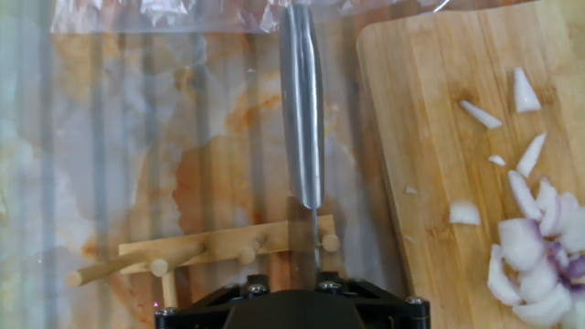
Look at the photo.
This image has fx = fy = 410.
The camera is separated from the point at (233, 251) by 302 mm.
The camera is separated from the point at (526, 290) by 289 mm.
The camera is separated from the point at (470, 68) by 313 mm.
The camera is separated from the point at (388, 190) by 311 mm.
